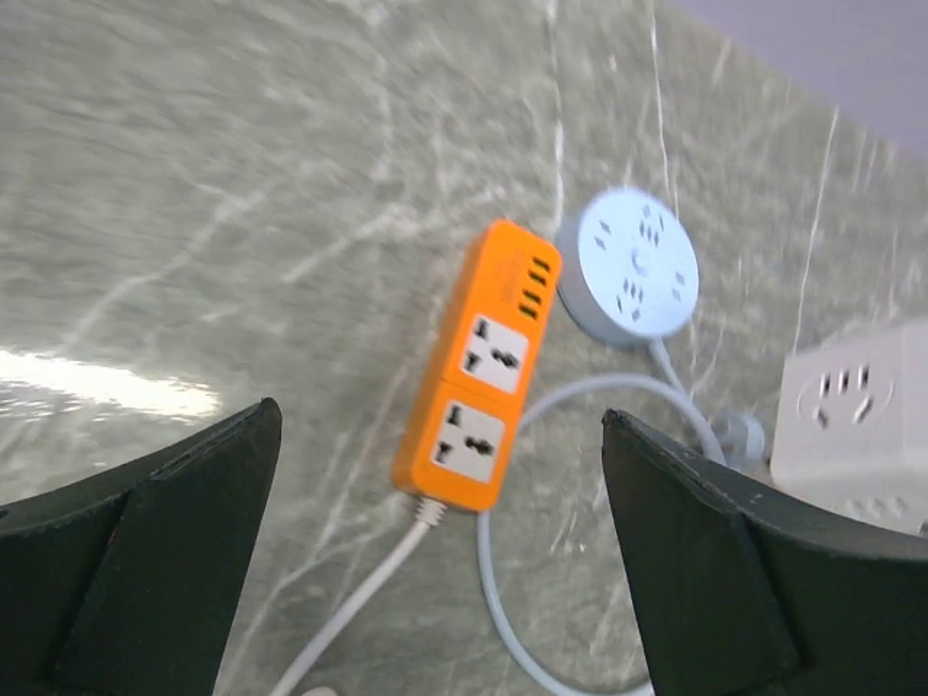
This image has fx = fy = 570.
Query: To correct an aim that landed on the round blue socket when the orange power strip was the target, which way in the image should it move, left or right?
Result: left
Query: If I'm facing the camera, should I look to my left or right of the round blue socket to find the orange power strip?
Result: right
